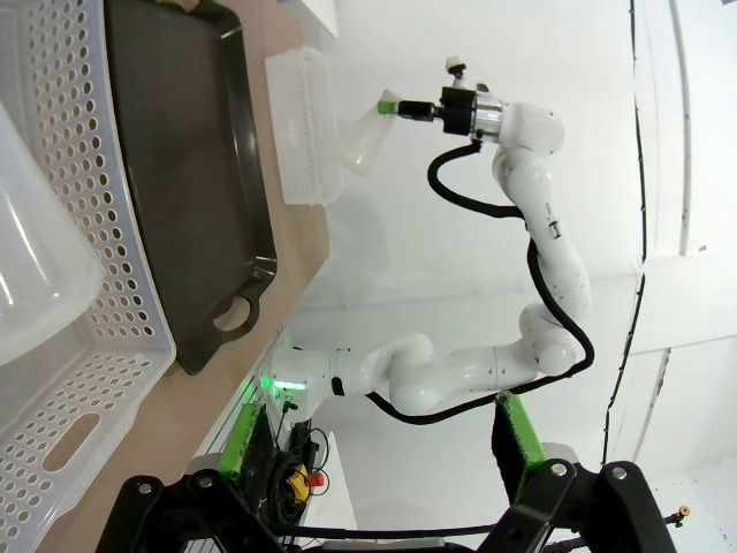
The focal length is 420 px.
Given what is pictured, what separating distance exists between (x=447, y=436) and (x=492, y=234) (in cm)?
98.6

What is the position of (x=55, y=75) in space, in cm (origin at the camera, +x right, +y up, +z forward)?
(-19.8, 13.1, 18.7)

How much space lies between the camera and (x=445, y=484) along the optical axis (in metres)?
2.044

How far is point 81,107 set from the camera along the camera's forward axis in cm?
19.7

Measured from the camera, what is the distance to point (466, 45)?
1.401 metres

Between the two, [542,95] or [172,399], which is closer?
[172,399]

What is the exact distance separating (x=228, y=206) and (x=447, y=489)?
2.061 metres

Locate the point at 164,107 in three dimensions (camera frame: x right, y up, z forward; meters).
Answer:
(-0.208, 0.178, 0.365)

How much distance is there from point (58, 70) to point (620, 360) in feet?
6.823

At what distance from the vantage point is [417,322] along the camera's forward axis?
1868mm

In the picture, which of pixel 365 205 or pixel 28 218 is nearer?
pixel 28 218

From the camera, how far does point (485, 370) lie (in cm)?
93.8

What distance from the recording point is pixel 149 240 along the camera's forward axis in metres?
0.345

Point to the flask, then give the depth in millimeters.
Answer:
[36, 277], 148 millimeters

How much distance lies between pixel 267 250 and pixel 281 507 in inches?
26.45

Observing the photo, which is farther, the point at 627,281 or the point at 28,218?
the point at 627,281

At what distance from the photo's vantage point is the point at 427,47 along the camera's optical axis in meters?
1.429

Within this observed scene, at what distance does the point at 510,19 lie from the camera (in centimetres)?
131.4
